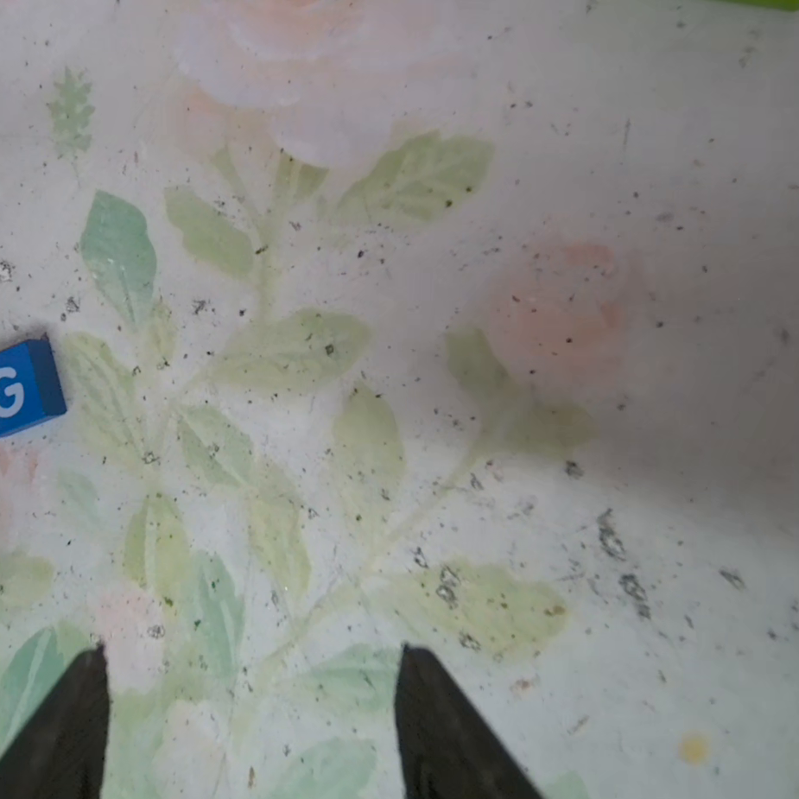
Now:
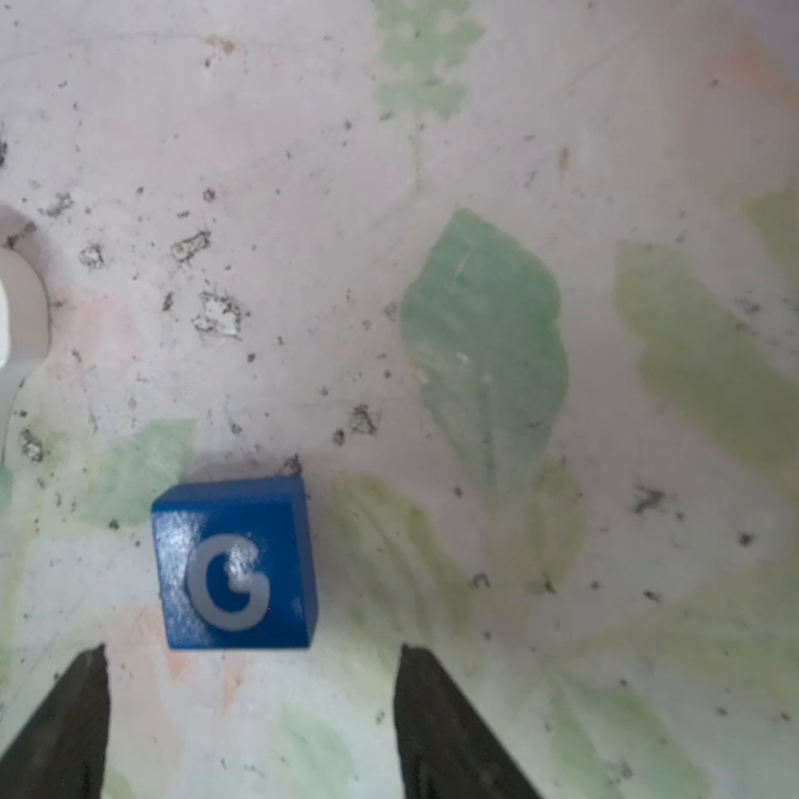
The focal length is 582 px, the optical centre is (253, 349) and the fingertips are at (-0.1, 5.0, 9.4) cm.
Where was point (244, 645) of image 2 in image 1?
[16, 425]
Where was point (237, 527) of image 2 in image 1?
[6, 363]
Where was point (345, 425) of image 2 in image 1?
[65, 310]
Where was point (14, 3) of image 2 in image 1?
out of view
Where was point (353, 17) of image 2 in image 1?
[40, 115]
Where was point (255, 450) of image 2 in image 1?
[26, 335]
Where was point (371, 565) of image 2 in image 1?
[87, 379]
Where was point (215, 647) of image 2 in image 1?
[5, 432]
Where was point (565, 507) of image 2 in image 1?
[165, 321]
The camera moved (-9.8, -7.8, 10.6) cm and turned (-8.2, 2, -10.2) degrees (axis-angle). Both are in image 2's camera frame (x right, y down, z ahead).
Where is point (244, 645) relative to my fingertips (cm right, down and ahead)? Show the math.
Same point in image 1: (16, 425)
Lens distortion: small
Without the rotation = (16, 425) rotated by (8.2, -2, 10.2) degrees = (-10, 297)
Parallax in y = 297 - 645 = -348 px
Pixels from centre = 297 - 349 = -52 px
Depth = (focal length * move down - pixels from centre * move ahead) / parallax = (582 * (-7.8) - (-52) * 10.6) / (-348) = (-4539.6 - (-551.2)) / (-348) = -3988.4 / (-348) = 11.5 cm
Right of the camera: about -0.2 cm
Down from the camera: about 5.4 cm
From the fingertips = (right, down, depth) - fingertips = (-0.2, 5.4, 11.5) - (-0.1, 5.0, 9.4) = (-0.1, 0.4, 2.1) cm
Between the fingers? no
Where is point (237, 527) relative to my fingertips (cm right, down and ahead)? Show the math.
Same point in image 1: (6, 363)
Lens distortion: small
Without the rotation = (6, 363) rotated by (8.2, -2, 10.2) degrees = (-13, 232)
Parallax in y = 232 - 527 = -295 px
Pixels from centre = 232 - 349 = -117 px
Depth = (focal length * move down - pixels from centre * move ahead) / parallax = (582 * (-7.8) - (-117) * 10.6) / (-295) = (-4539.6 - (-1240.2)) / (-295) = -3299.4 / (-295) = 11.2 cm
Right of the camera: about -0.3 cm
Down from the camera: about 3.2 cm
From the fingertips = (right, down, depth) - fingertips = (-0.3, 3.2, 11.2) - (-0.1, 5.0, 9.4) = (-0.2, -1.8, 1.8) cm
Between the fingers? no
